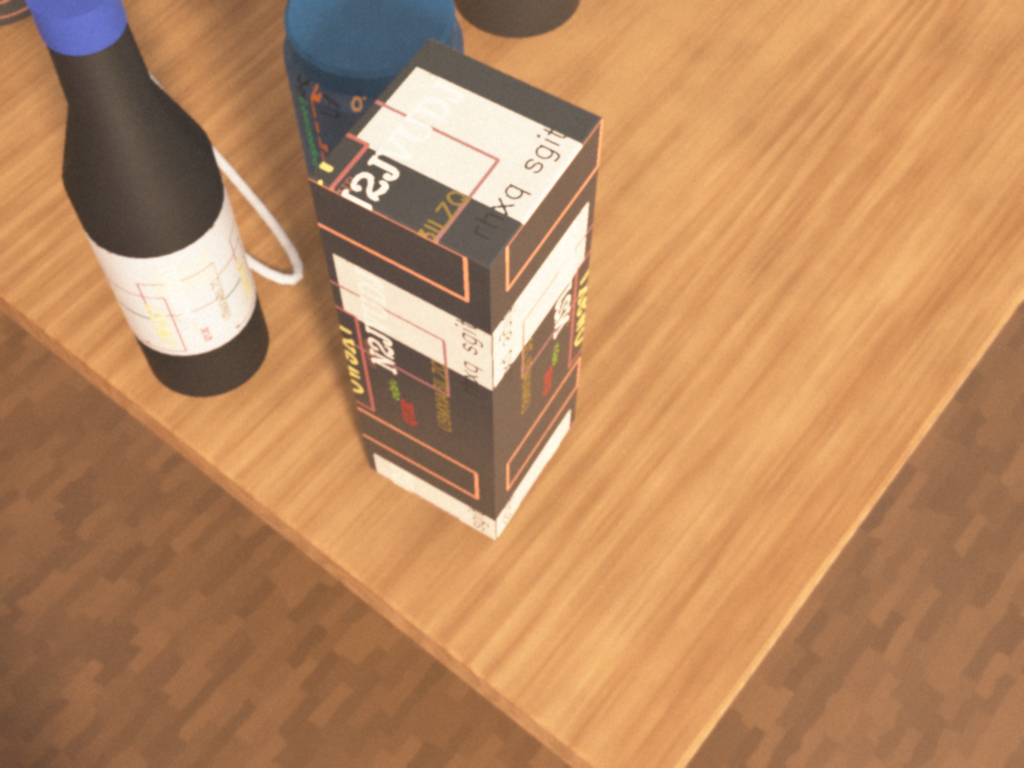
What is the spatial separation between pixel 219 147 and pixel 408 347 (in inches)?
10.92

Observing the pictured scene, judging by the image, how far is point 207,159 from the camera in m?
0.51

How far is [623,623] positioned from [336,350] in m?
0.19

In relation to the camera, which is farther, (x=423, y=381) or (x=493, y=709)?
(x=493, y=709)

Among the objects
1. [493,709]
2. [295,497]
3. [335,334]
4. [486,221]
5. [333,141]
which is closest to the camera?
[486,221]

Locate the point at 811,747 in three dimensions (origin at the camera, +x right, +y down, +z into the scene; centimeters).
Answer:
(31.8, 38.6, 137.2)

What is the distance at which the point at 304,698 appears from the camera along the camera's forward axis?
1396 mm

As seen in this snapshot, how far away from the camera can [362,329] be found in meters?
0.48

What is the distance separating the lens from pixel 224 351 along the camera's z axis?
1.943ft

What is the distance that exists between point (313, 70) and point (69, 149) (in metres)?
0.10

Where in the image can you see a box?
(462, 277)

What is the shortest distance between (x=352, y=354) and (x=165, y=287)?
0.303 ft

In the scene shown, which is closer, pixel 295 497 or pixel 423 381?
pixel 423 381

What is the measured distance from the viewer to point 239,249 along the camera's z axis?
56.4 centimetres

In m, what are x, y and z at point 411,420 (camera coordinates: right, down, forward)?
(-0.041, 0.015, 0.526)

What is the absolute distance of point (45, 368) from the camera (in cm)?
159.9

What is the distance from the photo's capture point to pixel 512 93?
0.43 m

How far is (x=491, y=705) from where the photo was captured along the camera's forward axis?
54.84 inches
